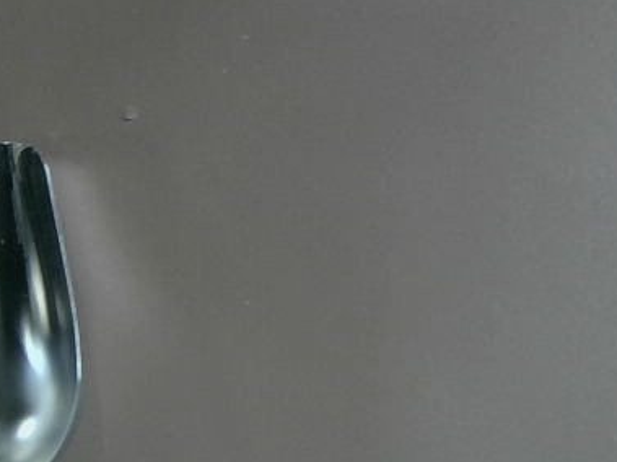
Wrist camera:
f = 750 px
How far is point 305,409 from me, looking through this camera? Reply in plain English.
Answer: Maybe 324 millimetres.
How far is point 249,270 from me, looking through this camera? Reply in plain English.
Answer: Maybe 323 millimetres.
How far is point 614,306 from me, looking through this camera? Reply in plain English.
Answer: Maybe 314 millimetres.
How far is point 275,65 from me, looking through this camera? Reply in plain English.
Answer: Maybe 318 millimetres.
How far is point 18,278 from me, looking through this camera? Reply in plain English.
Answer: Maybe 310 millimetres.
